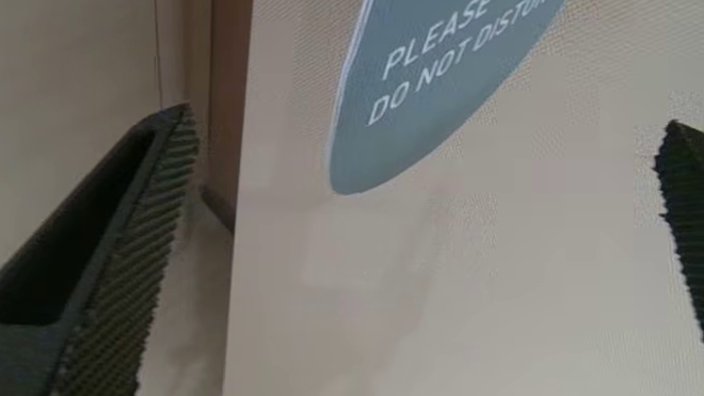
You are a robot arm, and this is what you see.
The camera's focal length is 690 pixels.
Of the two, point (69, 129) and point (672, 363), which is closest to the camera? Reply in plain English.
Point (672, 363) is closest.

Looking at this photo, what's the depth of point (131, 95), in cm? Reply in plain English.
Looks like 75.7 centimeters.

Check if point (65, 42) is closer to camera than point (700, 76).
No

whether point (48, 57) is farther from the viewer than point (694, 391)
Yes

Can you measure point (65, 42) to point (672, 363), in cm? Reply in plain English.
roughly 57.9 centimeters

